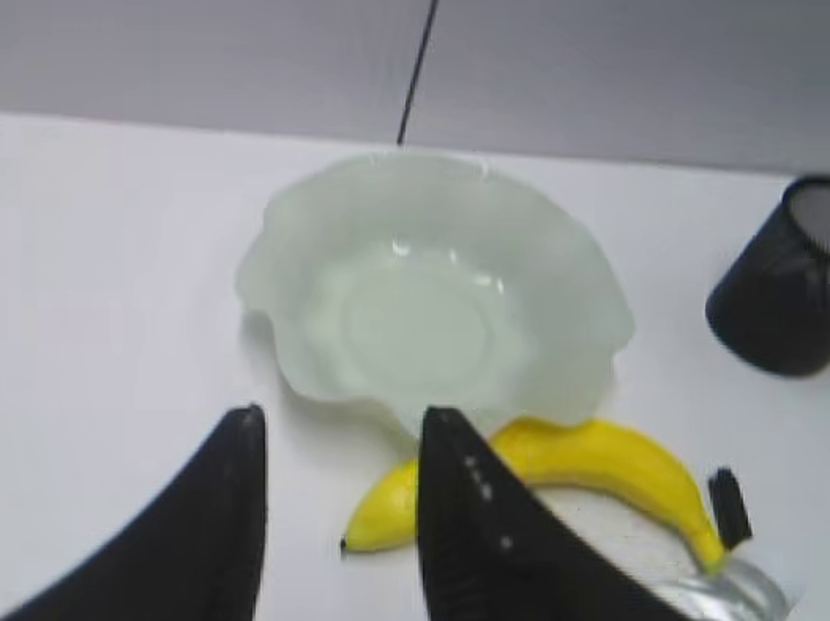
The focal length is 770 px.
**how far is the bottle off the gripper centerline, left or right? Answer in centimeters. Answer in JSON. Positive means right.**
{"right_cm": 19.0}

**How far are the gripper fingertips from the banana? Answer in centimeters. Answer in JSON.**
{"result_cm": 29.6}

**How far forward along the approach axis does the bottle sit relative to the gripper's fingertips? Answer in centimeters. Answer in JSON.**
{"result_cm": 17.7}

